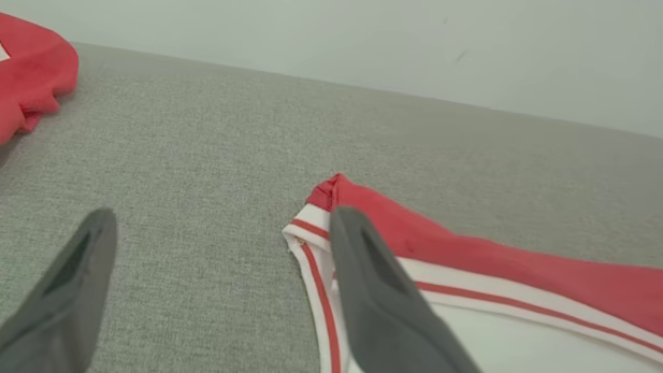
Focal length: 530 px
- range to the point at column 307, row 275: 242 mm
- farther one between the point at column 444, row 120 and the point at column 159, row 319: The point at column 444, row 120
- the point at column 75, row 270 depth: 83 mm
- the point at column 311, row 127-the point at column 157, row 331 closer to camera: The point at column 157, row 331
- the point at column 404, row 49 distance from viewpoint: 655 mm
